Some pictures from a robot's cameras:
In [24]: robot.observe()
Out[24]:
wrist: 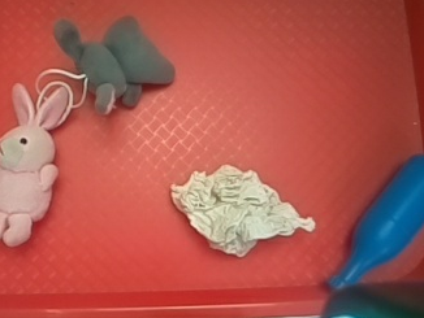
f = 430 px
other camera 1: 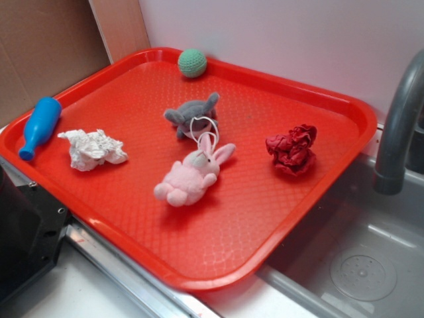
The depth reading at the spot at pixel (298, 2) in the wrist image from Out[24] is 33 cm.
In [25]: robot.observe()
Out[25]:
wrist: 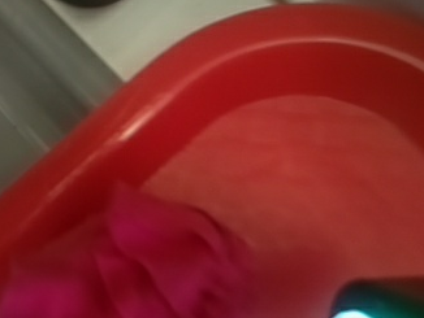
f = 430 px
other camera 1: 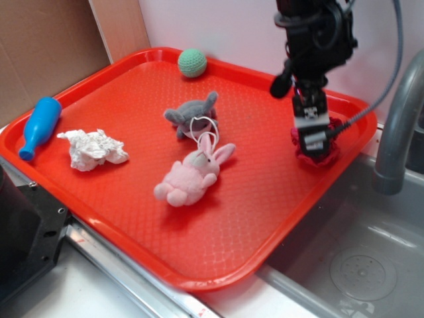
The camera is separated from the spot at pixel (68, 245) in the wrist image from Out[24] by 28 cm.
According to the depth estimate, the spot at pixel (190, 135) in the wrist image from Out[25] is 10 cm from the camera.
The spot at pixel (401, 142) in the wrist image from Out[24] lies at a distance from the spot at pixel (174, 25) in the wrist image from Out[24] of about 18 cm.
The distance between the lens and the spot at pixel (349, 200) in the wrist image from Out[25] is 11 cm.
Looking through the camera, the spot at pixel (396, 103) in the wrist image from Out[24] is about 33 cm away.
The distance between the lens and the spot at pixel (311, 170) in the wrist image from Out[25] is 11 cm.
